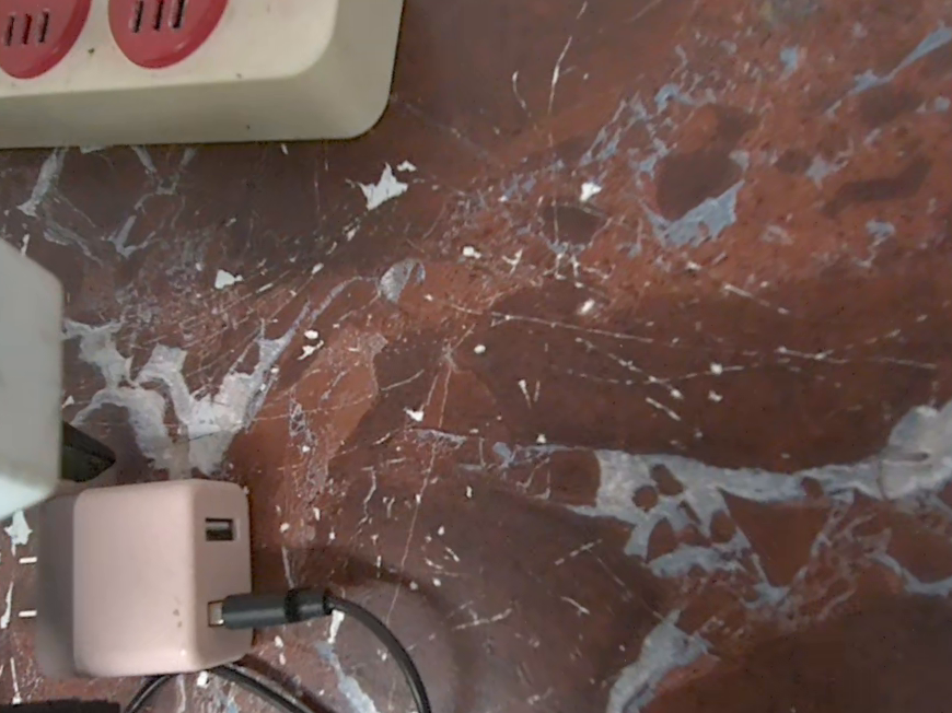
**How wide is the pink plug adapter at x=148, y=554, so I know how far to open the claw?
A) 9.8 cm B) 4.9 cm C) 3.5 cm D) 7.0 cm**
B) 4.9 cm

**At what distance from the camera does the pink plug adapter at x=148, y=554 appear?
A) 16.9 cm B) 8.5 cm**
A) 16.9 cm

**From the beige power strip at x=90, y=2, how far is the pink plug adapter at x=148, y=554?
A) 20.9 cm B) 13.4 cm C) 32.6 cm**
B) 13.4 cm

